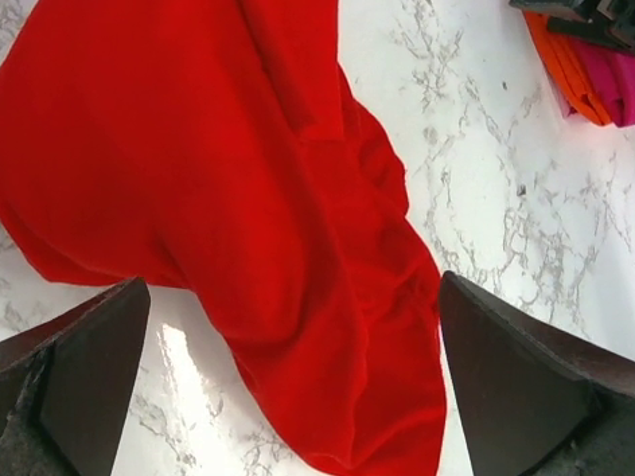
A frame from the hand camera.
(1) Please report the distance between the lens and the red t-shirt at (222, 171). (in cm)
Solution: Somewhere near 20.9 centimetres.
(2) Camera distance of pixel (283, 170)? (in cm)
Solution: 22.7 centimetres or so.
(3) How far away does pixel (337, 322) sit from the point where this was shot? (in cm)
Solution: I'd say 22.6 centimetres.
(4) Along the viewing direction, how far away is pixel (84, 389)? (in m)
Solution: Approximately 0.103 metres.
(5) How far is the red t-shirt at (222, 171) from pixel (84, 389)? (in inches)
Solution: Roughly 4.7 inches in a straight line.
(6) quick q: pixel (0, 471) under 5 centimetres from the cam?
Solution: No.
